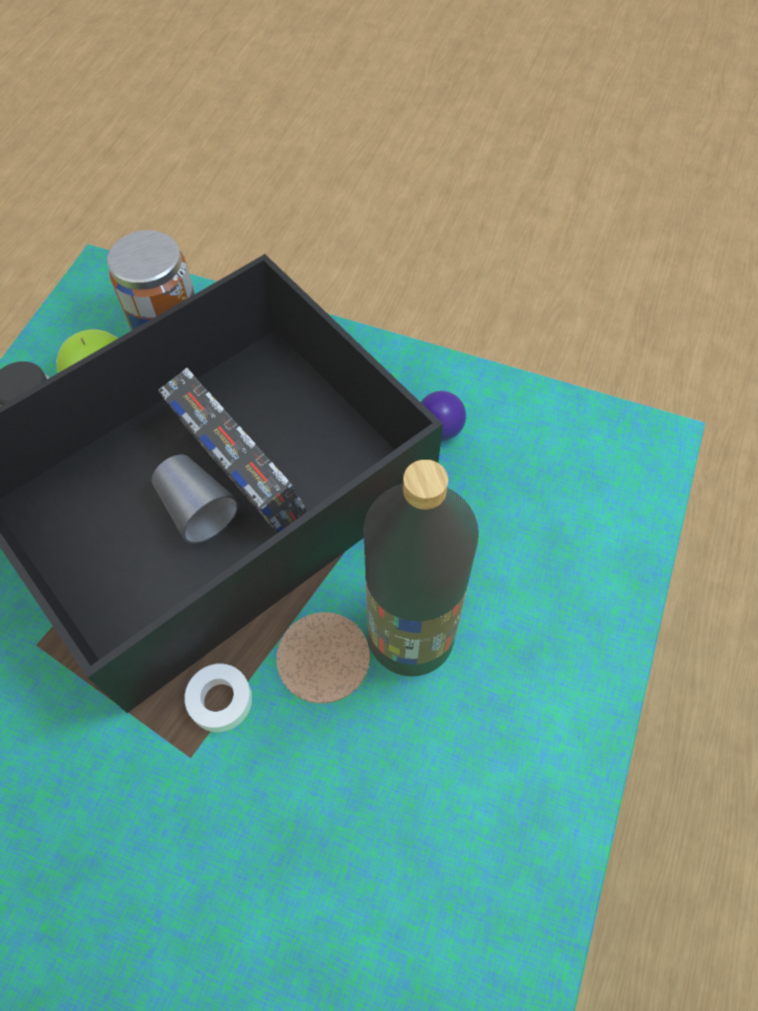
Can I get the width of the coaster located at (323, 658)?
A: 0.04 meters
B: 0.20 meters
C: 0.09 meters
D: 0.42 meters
C: 0.09 meters
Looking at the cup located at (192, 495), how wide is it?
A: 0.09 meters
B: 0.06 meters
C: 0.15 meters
B: 0.06 meters
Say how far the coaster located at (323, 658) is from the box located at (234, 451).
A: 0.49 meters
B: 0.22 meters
B: 0.22 meters
